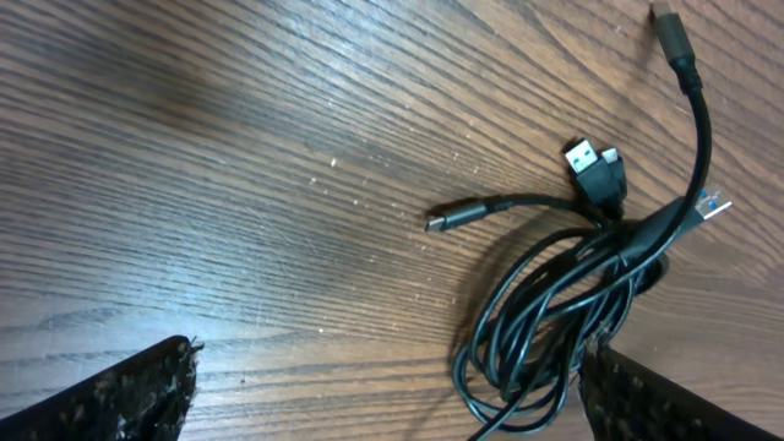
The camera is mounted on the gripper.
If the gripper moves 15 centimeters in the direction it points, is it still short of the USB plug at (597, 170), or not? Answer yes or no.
no
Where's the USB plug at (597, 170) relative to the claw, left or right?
right
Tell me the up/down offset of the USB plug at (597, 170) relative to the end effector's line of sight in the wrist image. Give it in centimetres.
0.7 up
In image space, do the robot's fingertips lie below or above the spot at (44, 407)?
above
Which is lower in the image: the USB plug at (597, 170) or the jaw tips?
the jaw tips
